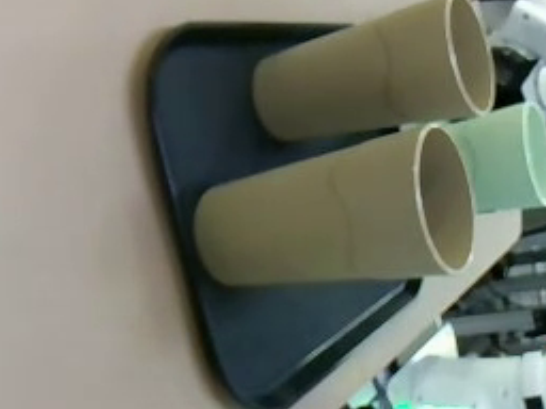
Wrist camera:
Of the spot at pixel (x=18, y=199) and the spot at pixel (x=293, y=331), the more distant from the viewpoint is the spot at pixel (x=293, y=331).
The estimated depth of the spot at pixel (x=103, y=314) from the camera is 417 millimeters.
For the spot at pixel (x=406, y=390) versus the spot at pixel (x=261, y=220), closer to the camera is the spot at pixel (x=261, y=220).
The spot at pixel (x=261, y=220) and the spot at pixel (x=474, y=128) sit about 222 millimeters from each other.
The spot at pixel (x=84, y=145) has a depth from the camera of 423 millimeters.
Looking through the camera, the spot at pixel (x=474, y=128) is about 587 millimeters away.
